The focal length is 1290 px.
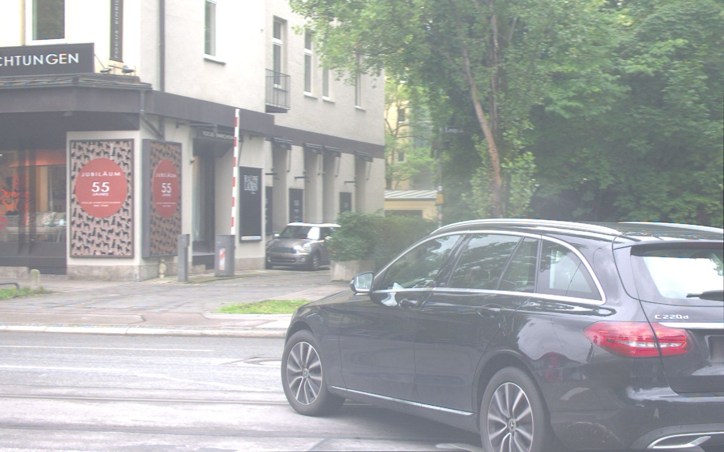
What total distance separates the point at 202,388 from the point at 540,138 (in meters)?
15.6

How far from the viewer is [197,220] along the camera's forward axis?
32.4 metres

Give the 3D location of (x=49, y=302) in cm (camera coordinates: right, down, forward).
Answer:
(-569, 149, 2374)

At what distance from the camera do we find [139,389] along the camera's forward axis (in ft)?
37.6

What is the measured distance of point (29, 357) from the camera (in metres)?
14.3

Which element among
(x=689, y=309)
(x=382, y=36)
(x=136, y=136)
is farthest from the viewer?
(x=136, y=136)

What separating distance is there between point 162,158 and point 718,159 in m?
12.6

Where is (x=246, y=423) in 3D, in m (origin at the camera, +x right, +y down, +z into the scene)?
(-0.82, 1.47, 9.43)

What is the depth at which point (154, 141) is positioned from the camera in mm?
30312

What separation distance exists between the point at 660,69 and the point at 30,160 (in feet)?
54.4

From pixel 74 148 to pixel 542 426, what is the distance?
28.1m

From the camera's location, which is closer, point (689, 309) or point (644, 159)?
point (689, 309)

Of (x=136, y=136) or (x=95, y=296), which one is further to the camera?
(x=136, y=136)

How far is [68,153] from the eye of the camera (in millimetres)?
33291

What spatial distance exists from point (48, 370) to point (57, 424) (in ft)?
11.4

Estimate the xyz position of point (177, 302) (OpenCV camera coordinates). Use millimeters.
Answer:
(-3332, 1478, 23671)

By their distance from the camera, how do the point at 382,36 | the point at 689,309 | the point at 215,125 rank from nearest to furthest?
the point at 689,309
the point at 382,36
the point at 215,125

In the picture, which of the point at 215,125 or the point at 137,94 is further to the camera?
the point at 215,125

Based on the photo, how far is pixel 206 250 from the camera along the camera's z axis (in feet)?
108

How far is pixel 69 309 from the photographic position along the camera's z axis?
2220 centimetres

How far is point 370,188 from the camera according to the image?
1940 inches

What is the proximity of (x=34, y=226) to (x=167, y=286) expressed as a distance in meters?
6.61

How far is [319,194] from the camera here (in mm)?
44337
